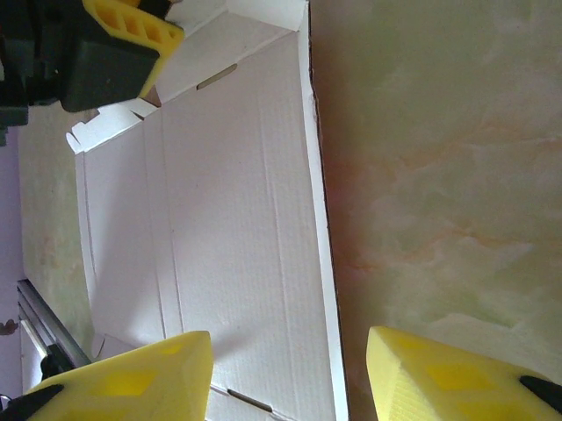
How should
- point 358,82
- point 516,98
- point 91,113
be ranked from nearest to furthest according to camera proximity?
point 516,98 → point 358,82 → point 91,113

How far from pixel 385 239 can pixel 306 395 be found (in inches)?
3.67

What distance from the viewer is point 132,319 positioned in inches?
12.02

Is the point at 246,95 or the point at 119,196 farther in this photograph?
the point at 119,196

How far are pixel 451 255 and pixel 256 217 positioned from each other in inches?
3.95

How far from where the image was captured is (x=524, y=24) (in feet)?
0.342

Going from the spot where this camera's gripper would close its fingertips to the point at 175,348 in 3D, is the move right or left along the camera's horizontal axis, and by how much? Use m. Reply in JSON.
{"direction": "left", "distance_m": 0.027}

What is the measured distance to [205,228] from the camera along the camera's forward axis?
221 millimetres

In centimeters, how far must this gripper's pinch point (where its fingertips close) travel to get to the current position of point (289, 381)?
10.2

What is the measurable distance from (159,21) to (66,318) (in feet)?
1.395

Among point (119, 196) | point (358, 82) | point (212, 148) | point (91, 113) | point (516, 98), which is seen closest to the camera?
point (516, 98)

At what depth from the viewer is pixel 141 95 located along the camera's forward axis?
18.2cm

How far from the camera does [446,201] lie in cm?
12.3

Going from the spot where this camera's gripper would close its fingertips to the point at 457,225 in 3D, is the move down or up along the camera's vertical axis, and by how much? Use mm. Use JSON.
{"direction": "up", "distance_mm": 31}

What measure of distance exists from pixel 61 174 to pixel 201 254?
29.4 centimetres

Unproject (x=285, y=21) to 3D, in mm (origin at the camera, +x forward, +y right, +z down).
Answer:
(164, 1, -92)

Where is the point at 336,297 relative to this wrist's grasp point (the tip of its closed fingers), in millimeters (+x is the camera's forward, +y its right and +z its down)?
(64, 23, 3)

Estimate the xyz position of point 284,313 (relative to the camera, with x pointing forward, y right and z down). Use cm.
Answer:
(17.9, 0.0, 5.4)

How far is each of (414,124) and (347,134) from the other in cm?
3.0

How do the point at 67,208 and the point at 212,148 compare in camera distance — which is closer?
the point at 212,148

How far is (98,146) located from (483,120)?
327mm

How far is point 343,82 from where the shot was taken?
0.147 m

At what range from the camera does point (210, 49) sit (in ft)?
0.675

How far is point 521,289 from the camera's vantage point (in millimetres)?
110

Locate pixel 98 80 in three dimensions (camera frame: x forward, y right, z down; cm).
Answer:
(15.5, -8.4, -6.0)

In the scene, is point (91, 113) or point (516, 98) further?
point (91, 113)

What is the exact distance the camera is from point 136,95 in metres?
0.179
